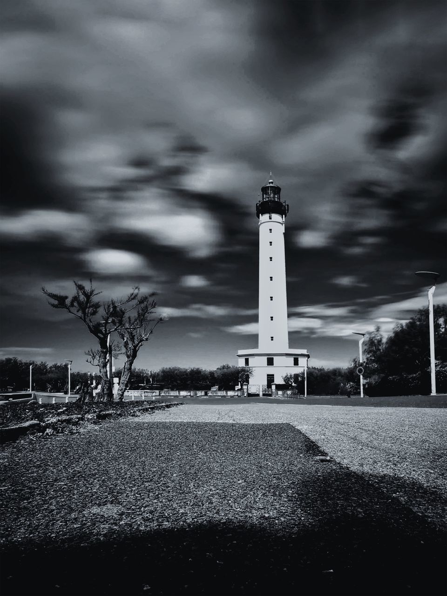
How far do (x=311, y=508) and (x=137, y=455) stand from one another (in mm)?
3492

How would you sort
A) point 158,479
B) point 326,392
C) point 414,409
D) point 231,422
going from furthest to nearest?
point 326,392 > point 414,409 > point 231,422 > point 158,479

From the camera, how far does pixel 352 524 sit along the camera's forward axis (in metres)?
3.61

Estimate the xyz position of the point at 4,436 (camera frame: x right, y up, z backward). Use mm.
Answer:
(-3947, -2509, -8102)

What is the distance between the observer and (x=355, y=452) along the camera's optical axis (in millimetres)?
7016

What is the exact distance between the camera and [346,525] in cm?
358

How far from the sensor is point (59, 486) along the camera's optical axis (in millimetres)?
4895

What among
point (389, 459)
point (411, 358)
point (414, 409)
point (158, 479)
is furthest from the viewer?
point (411, 358)

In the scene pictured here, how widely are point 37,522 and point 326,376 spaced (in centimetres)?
5943

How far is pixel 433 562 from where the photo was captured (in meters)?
2.91

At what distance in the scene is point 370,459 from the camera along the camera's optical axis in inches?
254

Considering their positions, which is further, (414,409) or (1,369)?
(1,369)

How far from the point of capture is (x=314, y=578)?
8.95ft

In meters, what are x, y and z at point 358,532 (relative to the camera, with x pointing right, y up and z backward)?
(1.03, -1.79, -3.43)

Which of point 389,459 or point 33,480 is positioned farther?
point 389,459

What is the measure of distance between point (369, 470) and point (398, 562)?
2856mm

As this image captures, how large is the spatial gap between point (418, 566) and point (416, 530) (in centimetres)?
67

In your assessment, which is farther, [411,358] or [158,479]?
[411,358]

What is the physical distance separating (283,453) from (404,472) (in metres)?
1.88

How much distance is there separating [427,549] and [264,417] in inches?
456

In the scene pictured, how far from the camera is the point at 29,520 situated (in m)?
3.81

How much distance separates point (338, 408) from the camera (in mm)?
20688

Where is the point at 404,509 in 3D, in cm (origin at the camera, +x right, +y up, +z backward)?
(163, -190, -402)
